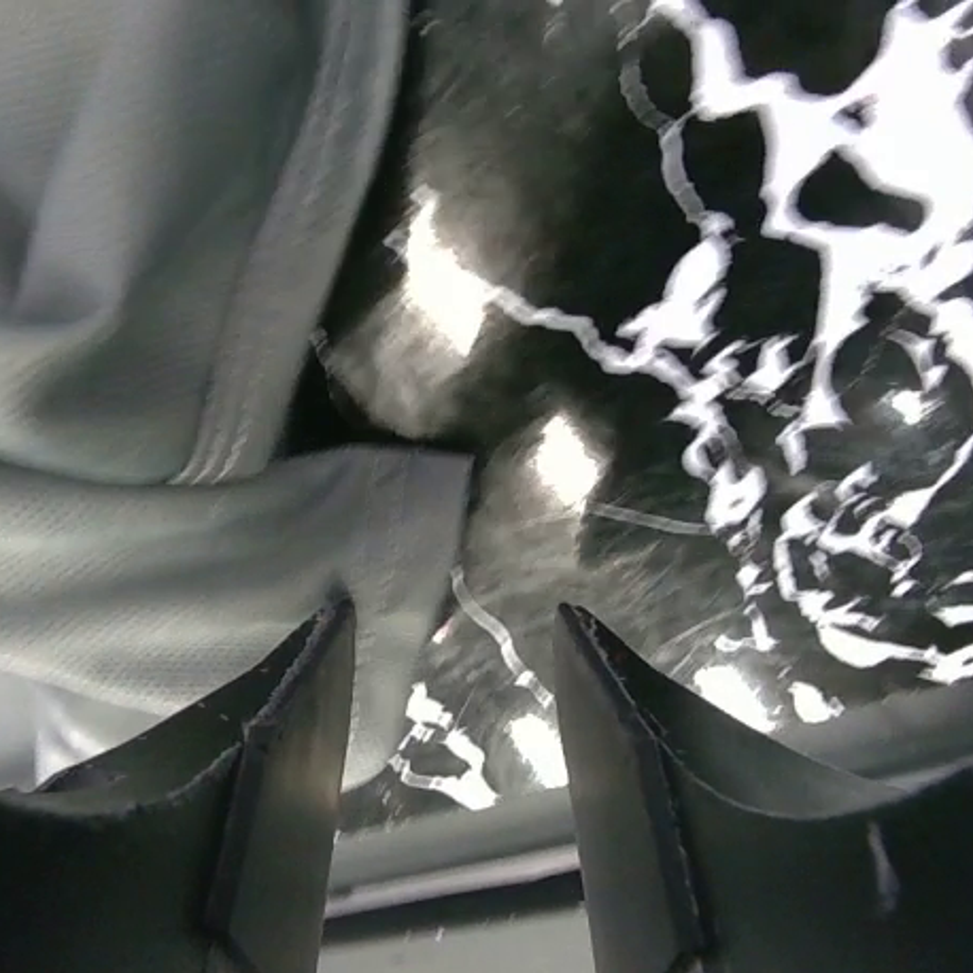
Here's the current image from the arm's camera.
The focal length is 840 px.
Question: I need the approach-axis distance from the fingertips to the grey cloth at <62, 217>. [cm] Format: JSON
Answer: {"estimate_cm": 1.5}

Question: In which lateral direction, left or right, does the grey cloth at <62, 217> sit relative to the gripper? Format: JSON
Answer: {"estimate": "left"}

